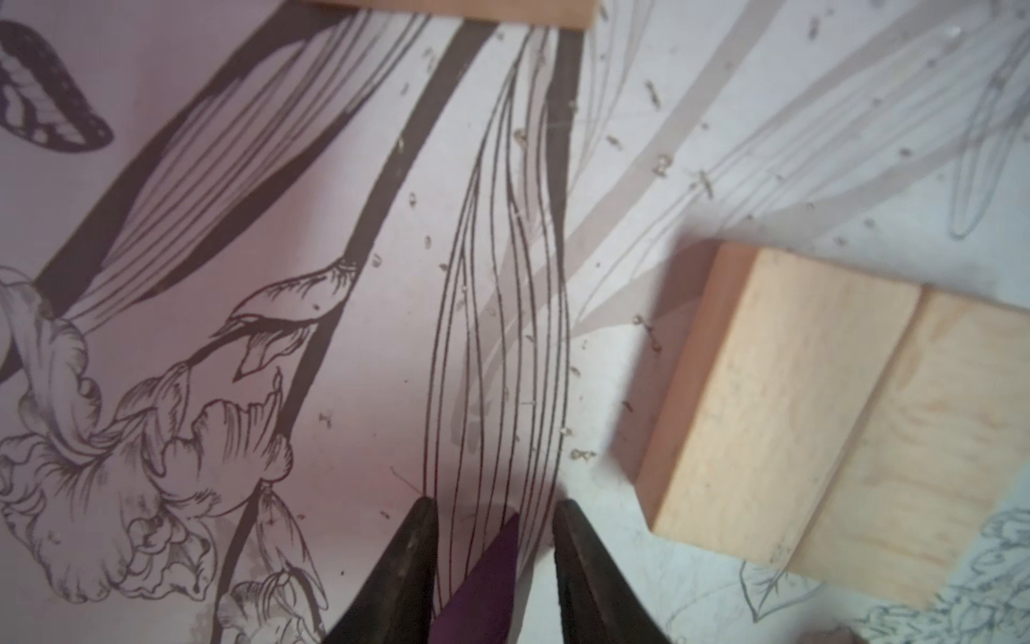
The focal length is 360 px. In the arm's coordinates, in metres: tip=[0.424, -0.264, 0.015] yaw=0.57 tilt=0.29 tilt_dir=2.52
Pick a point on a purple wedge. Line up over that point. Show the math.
Purple wedge: pixel (485, 579)
Going straight down, the gripper lands at: (499, 512)
Offset right in the picture ≈ -0.003 m
Offset up in the picture ≈ -0.012 m
Picture right, in the arm's axes = (cos(yaw), sin(yaw)) = (cos(0.57), sin(0.57)) = (0.842, 0.540)
Picture up, in the arm's axes = (-sin(yaw), cos(yaw)) = (-0.540, 0.842)
Move = offset right × picture right + offset up × picture up = -0.003 × (0.842, 0.540) + (-0.012) × (-0.540, 0.842) = (0.004, -0.012) m
Goal = tip + move = (0.424, -0.264) + (0.004, -0.012) = (0.428, -0.276) m
Length of the move = √(0.004² + (-0.012)²) = 0.013 m
Lined up to begin with (within 0.02 m)? 0.013 < 0.02, so yes
